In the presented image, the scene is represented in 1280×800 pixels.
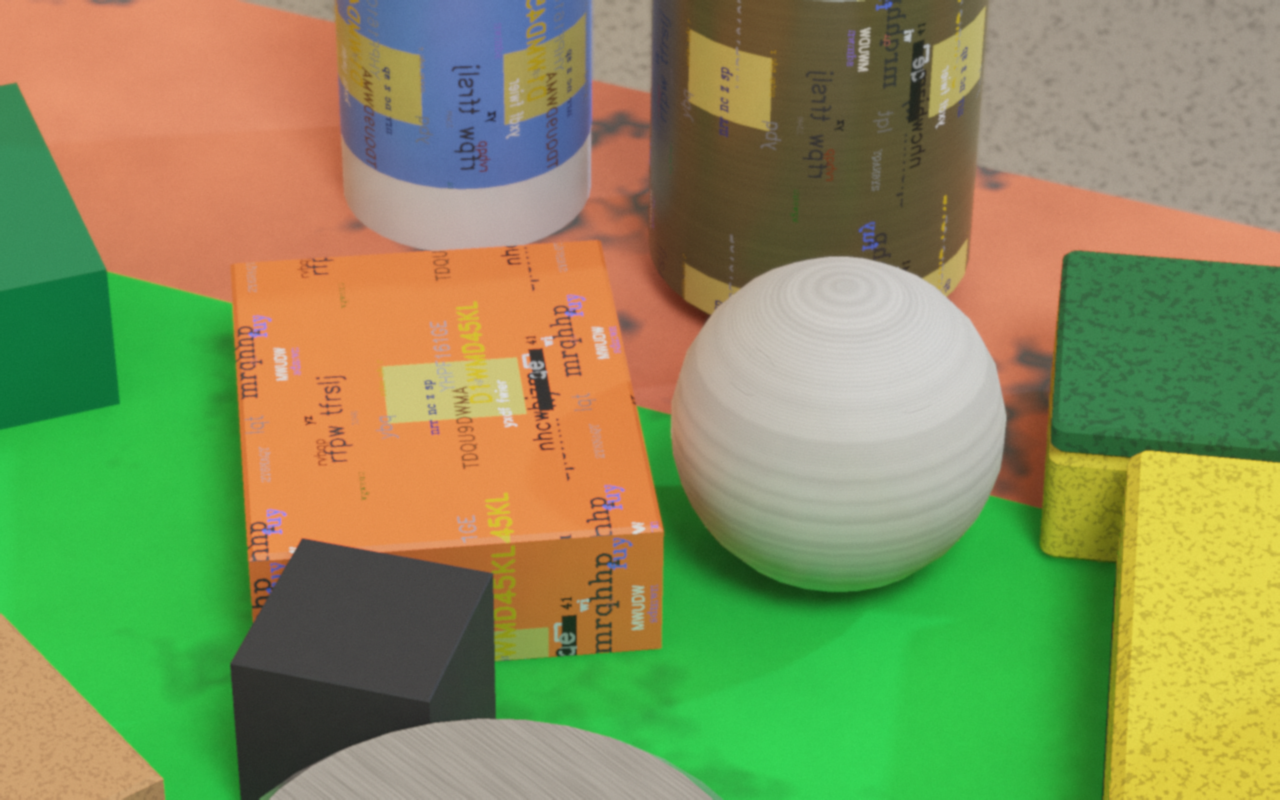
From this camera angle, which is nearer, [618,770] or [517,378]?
[618,770]

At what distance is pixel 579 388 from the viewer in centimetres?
60.7

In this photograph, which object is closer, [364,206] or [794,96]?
[794,96]

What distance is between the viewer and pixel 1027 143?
208.7 centimetres

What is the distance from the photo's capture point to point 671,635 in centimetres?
59.5

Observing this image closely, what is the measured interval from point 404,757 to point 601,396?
10.6cm

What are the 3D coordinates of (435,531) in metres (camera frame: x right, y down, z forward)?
(-0.033, 0.022, 0.575)

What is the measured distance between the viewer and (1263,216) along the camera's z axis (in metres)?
2.026

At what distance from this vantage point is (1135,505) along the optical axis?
577mm

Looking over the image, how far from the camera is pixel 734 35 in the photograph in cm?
62.6

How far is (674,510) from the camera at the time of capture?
62.3 cm

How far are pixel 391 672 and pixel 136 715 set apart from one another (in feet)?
0.200

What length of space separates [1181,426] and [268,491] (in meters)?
0.154

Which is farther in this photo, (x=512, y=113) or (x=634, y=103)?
(x=634, y=103)

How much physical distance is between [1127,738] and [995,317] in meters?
0.160

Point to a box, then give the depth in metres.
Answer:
[455,432], 0.596 metres

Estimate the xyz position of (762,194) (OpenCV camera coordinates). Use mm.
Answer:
(22, -38, 643)

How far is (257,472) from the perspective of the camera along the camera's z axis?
587 mm
